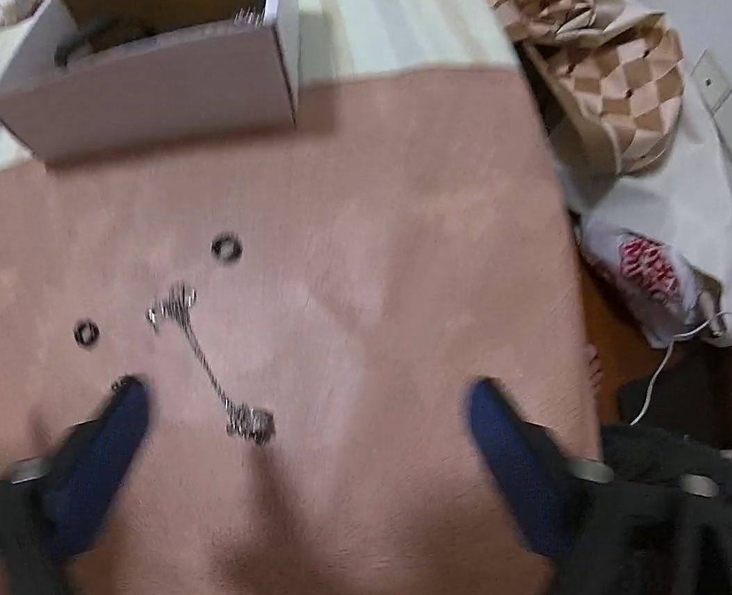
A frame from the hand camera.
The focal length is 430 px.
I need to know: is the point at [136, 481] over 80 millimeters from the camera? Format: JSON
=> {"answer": true}
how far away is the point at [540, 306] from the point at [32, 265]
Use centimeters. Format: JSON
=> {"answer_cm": 27.6}
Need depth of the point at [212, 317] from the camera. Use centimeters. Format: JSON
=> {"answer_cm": 18.6}
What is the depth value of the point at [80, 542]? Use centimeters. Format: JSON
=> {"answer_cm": 5.9}
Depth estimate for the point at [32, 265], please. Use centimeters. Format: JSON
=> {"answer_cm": 19.6}
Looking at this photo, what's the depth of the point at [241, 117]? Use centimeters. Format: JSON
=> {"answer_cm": 21.2}
